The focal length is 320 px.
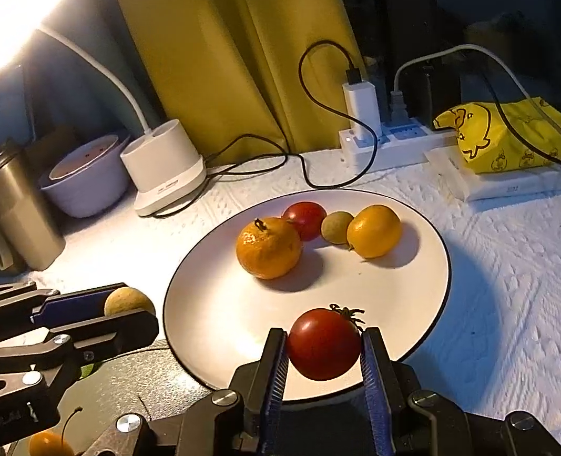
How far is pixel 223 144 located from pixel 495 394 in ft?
1.335

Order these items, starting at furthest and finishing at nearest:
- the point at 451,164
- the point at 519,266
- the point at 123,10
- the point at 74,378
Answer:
the point at 123,10, the point at 451,164, the point at 519,266, the point at 74,378

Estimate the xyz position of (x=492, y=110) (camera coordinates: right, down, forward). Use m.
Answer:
(0.177, -0.106, 0.221)

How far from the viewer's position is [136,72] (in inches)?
14.84

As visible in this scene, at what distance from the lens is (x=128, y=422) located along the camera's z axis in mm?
65

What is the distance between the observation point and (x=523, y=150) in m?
0.205

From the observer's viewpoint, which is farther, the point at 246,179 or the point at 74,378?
the point at 246,179

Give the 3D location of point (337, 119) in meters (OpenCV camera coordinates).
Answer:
(0.063, -0.128, 0.361)

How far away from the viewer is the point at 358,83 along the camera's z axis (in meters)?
0.313

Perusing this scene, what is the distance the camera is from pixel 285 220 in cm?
24.2

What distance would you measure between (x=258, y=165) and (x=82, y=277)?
0.820 feet

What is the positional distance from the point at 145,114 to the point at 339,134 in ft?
0.832

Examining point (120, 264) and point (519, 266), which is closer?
point (519, 266)

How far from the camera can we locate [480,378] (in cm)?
12.9

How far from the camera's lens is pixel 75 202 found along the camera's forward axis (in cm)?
38.0

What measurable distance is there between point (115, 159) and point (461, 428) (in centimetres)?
44.6

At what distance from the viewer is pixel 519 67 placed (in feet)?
1.104

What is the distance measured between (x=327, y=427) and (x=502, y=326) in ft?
0.372

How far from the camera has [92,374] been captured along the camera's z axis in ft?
0.653

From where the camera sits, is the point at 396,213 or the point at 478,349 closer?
the point at 478,349

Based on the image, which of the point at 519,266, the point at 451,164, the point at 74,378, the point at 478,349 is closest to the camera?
the point at 74,378

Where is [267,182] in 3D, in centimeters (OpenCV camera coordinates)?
(-1.5, -5.1, 36.2)

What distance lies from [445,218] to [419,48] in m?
0.242
